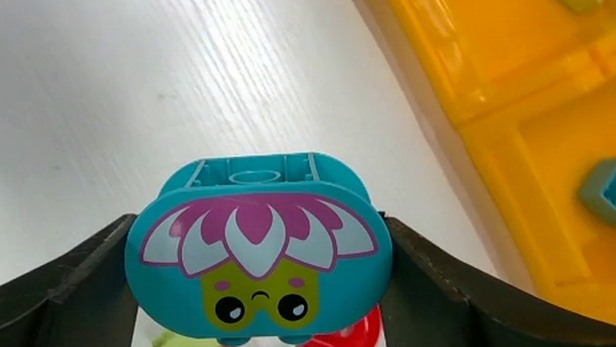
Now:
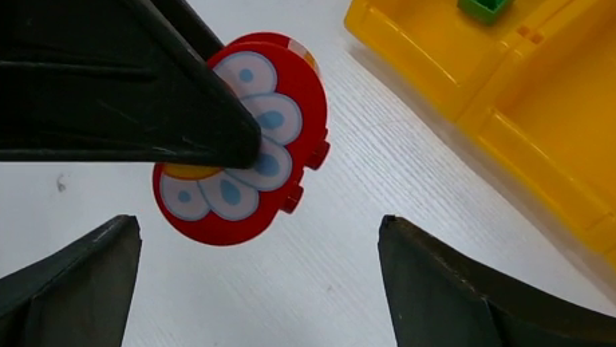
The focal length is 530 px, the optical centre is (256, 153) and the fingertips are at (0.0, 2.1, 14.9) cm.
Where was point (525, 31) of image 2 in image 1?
out of view
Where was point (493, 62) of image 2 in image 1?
out of view
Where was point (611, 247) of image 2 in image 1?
[474, 118]
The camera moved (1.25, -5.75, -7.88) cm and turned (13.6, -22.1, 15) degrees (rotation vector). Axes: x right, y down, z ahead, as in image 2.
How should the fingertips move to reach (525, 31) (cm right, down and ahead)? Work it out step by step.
In image 1: out of view, so can't triangulate
Estimated depth: about 32.3 cm
Right of the camera: about 16.6 cm
Down from the camera: about -7.5 cm
Offset = (right, down, depth) - fingertips = (16.6, -7.5, 32.3) - (0.0, 2.1, 14.9) = (16.6, -9.6, 17.4) cm
Between the fingers? no
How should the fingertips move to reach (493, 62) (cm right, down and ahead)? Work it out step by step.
In image 1: out of view, so can't triangulate
Estimated depth: about 32.9 cm
Right of the camera = (x - centre x) * depth / focal length = (493 - 256) * 32.9 / 530 = 14.7 cm
Down from the camera = (y - centre y) * depth / focal length = (62 - 153) * 32.9 / 530 = -5.6 cm
Offset = (right, down, depth) - fingertips = (14.7, -5.6, 32.9) - (0.0, 2.1, 14.9) = (14.7, -7.7, 18.0) cm
Between the fingers? no
